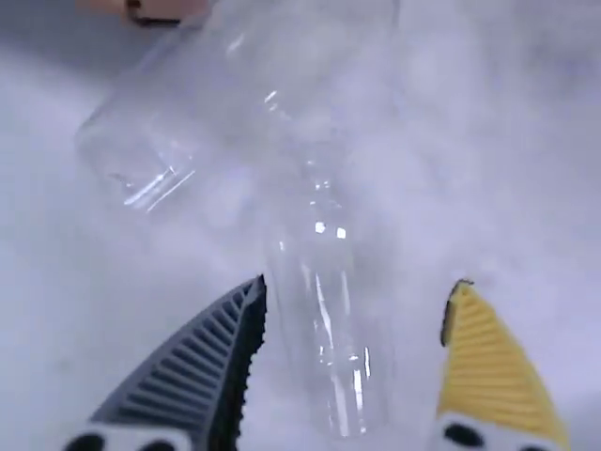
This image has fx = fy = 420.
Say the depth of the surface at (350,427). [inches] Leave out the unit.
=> 8.4
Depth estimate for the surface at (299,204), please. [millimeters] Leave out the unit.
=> 170
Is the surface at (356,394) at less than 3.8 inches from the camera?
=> Nope.
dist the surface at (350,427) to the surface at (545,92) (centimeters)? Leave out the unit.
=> 17.2
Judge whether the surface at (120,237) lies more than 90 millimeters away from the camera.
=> Yep.
